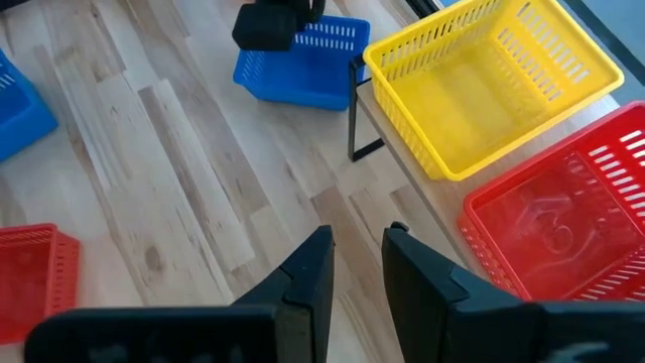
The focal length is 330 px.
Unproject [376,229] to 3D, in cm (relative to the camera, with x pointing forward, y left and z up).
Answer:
(40.7, -6.0, -5.7)

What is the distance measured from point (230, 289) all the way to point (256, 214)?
0.307ft

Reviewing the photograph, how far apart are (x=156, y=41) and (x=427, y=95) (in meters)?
0.400

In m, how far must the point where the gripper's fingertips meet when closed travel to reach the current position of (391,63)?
0.197

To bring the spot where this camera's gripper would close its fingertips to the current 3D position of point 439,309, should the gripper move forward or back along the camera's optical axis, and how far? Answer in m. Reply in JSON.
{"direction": "back", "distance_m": 0.045}

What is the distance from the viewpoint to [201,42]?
0.468m

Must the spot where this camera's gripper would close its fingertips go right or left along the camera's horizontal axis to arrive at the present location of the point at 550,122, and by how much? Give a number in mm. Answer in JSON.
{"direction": "right", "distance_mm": 150}

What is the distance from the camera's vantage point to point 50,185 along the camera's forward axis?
1.338 ft

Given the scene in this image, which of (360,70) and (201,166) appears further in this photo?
(201,166)

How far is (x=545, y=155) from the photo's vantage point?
23.4 cm

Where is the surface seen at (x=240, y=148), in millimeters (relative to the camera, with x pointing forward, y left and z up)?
(428, 115, 45)

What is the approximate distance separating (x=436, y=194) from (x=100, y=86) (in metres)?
0.463

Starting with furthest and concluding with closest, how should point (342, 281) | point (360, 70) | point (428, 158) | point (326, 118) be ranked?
1. point (326, 118)
2. point (342, 281)
3. point (360, 70)
4. point (428, 158)

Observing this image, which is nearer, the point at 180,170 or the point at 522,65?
the point at 522,65

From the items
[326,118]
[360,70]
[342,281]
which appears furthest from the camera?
[326,118]

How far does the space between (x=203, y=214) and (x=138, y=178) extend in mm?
97

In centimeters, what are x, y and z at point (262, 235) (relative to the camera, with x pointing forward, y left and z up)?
(40.0, 8.0, -6.4)

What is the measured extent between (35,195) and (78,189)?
2.00 inches

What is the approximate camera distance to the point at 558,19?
254 millimetres

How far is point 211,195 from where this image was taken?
1.348 ft

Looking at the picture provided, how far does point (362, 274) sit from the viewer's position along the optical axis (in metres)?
0.392

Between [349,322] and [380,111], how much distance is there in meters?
0.243

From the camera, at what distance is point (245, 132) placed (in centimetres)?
43.4

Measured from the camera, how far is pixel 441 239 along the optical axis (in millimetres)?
406

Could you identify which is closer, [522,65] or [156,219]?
[522,65]

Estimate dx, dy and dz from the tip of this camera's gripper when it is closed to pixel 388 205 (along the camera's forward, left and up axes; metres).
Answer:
(0.306, -0.066, -0.009)

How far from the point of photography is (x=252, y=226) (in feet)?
1.321
